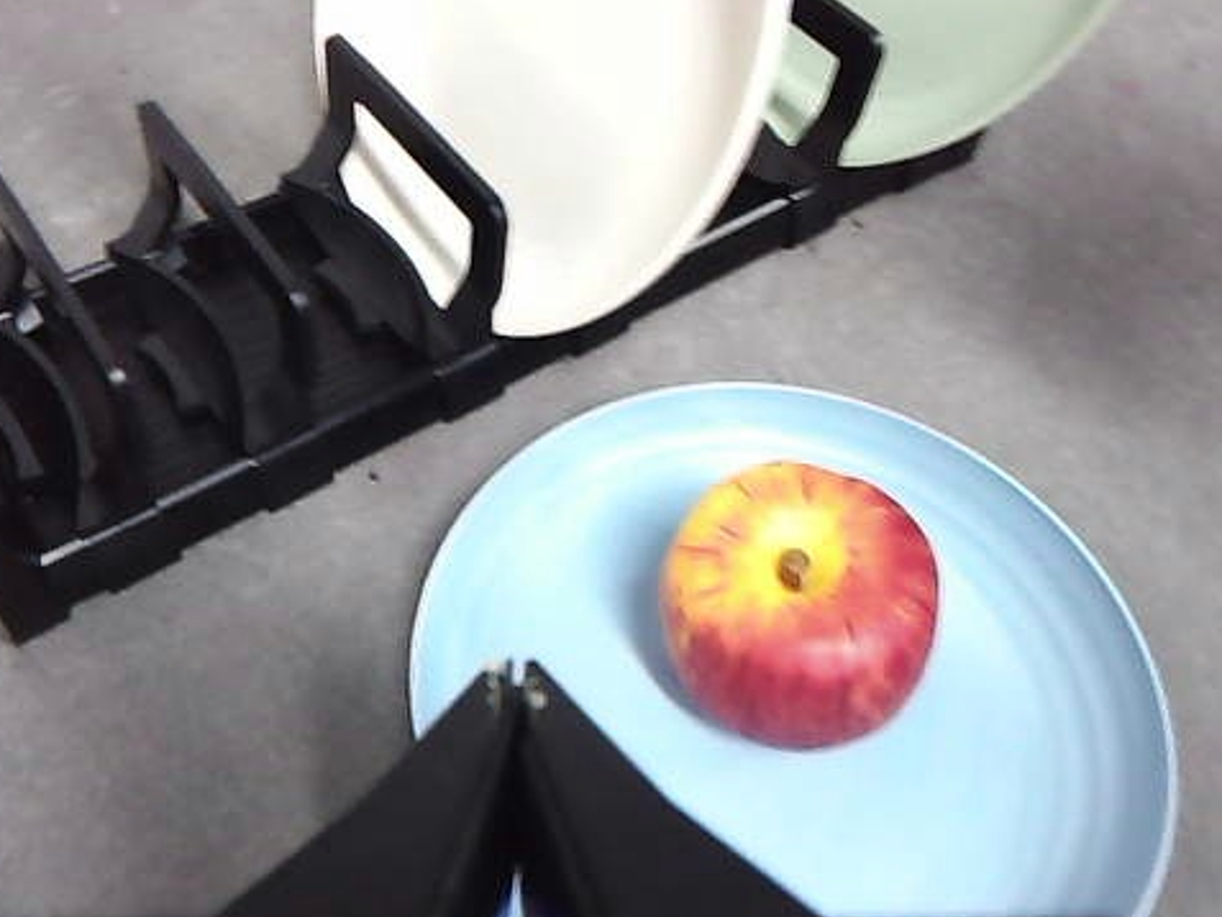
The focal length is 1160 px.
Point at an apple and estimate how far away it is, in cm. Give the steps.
Pixel: (803, 600)
Endpoints: (663, 562), (928, 650)
Apparent size = √((928 - 663)² + (650 - 562)²) = 279 px
Physical size ≈ 6.8 cm
Depth = focal length · physical size / apparent size = 1160 · 6.8 / 279 = 28.3 cm
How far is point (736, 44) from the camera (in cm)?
30.8
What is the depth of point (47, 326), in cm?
39.4
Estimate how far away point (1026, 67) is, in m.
0.398
